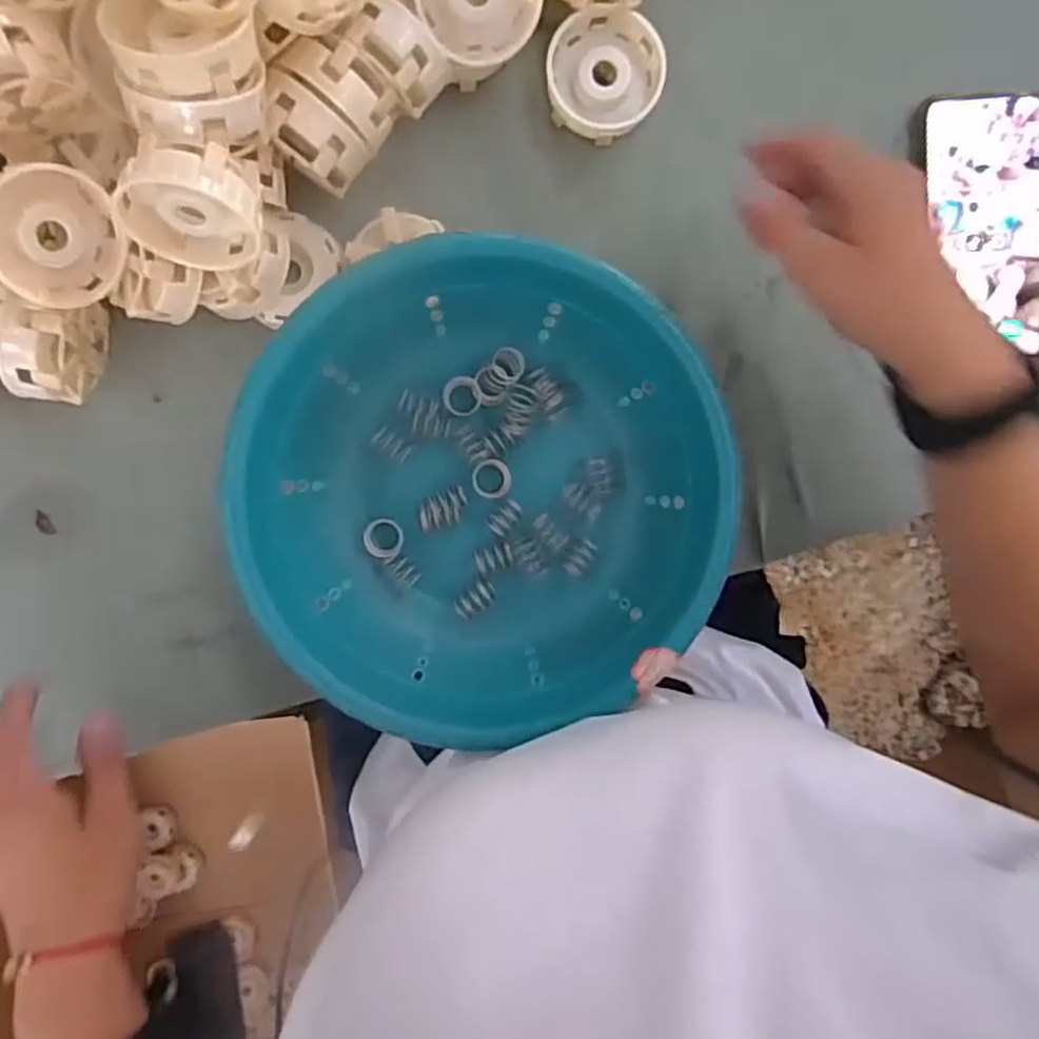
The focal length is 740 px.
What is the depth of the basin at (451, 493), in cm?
43.1
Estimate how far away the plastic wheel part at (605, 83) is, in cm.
44.7
